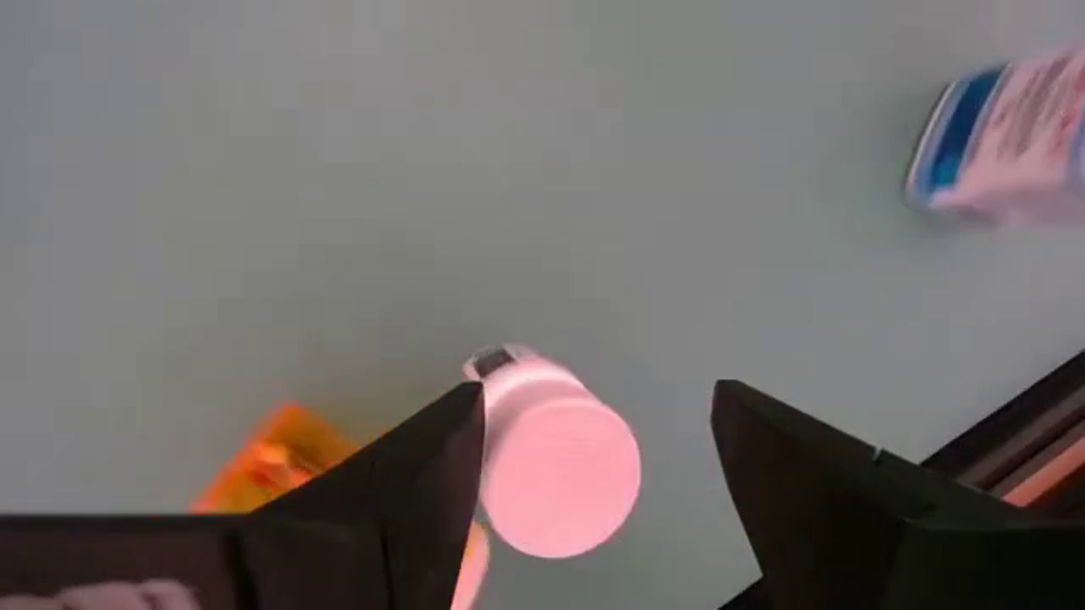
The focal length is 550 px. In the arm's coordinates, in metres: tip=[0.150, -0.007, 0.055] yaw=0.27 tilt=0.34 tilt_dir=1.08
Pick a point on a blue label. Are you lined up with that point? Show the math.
Blue label: pixel (1001, 126)
Spot straight below the gripper: (585, 388)
Gap right in the image ≈ 0.153 m
Gap up in the image ≈ 0.070 m
Image right, in the arm's axes = (cos(yaw), sin(yaw)) = (cos(0.27), sin(0.27)) = (0.964, 0.267)
Image up, in the arm's axes = (-sin(yaw), cos(yaw)) = (-0.267, 0.964)
Move = gap right × image right + gap up × image up = 0.153 × (0.964, 0.267) + 0.070 × (-0.267, 0.964) = (0.129, 0.108) m
Target = tip + move = (0.150, -0.007) + (0.129, 0.108) = (0.279, 0.101) m
Distance to move = √(0.129² + 0.108²) = 0.168 m
Lined up (within 0.02 m)? 0.168 ≥ 0.02, so no
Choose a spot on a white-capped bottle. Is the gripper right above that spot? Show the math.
White-capped bottle: pixel (556, 466)
Spot straight below the gripper: (585, 388)
Gap right in the image ≈ -0.007 m
Gap up in the image ≈ -0.016 m
Image right, in the arm's axes = (cos(yaw), sin(yaw)) = (cos(0.27), sin(0.27)) = (0.964, 0.267)
Image up, in the arm's axes = (-sin(yaw), cos(yaw)) = (-0.267, 0.964)
Move = gap right × image right + gap up × image up = -0.007 × (0.964, 0.267) + (-0.016) × (-0.267, 0.964) = (-0.002, -0.017) m
Target = tip + move = (0.150, -0.007) + (-0.002, -0.017) = (0.148, -0.024) m
Distance to move = √((-0.002)² + (-0.017)²) = 0.017 m
Lined up (within 0.02 m)? 0.017 < 0.02, so yes
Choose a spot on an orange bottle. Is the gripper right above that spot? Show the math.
Orange bottle: pixel (272, 458)
Spot straight below the gripper: (585, 388)
Gap right in the image ≈ -0.077 m
Gap up in the image ≈ -0.031 m
Image right, in the arm's axes = (cos(yaw), sin(yaw)) = (cos(0.27), sin(0.27)) = (0.964, 0.267)
Image up, in the arm's axes = (-sin(yaw), cos(yaw)) = (-0.267, 0.964)
Move = gap right × image right + gap up × image up = -0.077 × (0.964, 0.267) + (-0.031) × (-0.267, 0.964) = (-0.066, -0.050) m
Target = tip + move = (0.150, -0.007) + (-0.066, -0.050) = (0.084, -0.057) m
Distance to move = √((-0.066)² + (-0.050)²) = 0.083 m
Lined up (within 0.02 m)? 0.083 ≥ 0.02, so no
